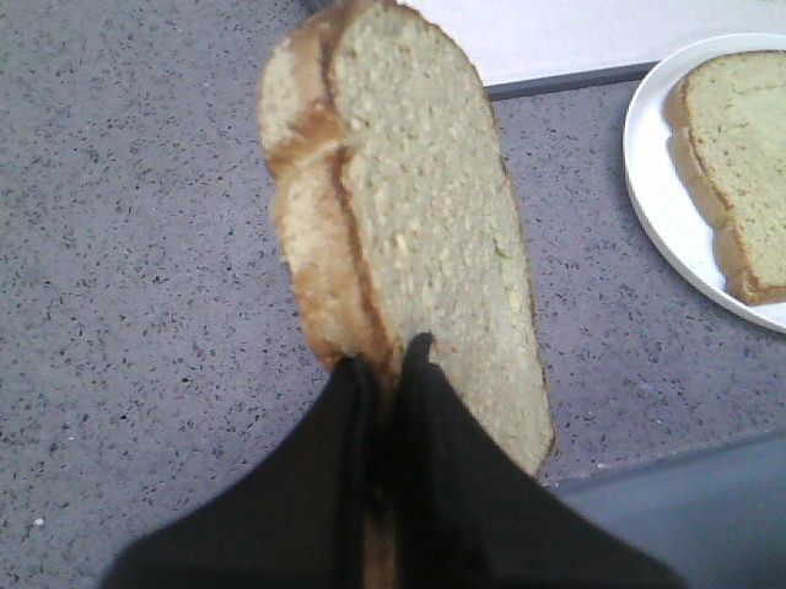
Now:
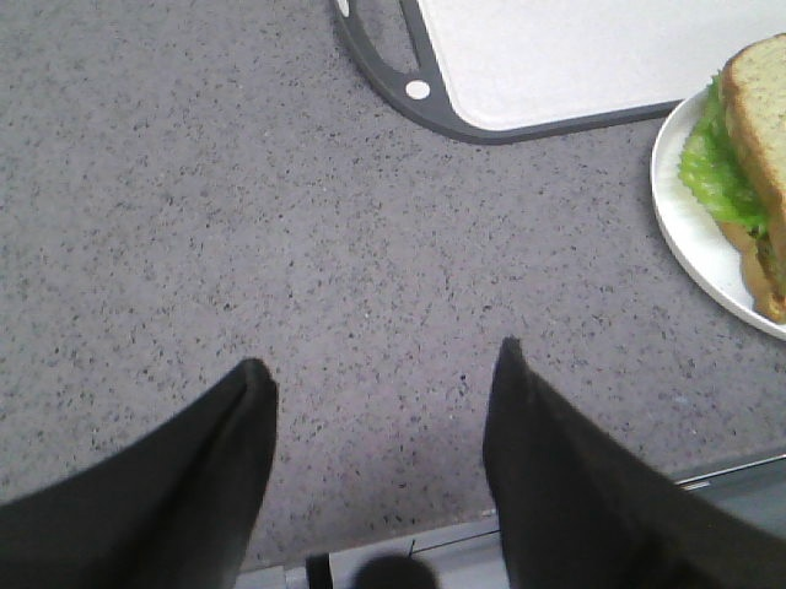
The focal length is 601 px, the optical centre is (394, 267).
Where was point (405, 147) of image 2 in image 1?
hidden
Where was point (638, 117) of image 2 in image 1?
[611, 78]
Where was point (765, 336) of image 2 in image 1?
[736, 319]
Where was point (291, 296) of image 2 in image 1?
[230, 269]
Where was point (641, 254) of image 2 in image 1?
[610, 228]
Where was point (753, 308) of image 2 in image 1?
[724, 288]
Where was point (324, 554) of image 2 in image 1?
hidden
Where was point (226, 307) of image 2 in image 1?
[156, 279]
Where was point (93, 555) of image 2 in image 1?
on the gripper
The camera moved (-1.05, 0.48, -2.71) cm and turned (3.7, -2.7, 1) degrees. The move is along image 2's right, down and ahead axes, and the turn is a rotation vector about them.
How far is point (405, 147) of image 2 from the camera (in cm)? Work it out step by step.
Match in image 1: hidden, so can't triangulate
Depth by eye ≈ 36.4 cm
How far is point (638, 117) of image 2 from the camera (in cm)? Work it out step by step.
Match in image 1: (611, 78)
Lens distortion: small
Corrected for the turn = (611, 78) rotated by (-3.7, 2.7, -1) degrees = (636, 113)
Shift in y = 113 - 117 = -4 px, too small to triangulate
Depth by eye ≈ 36.9 cm
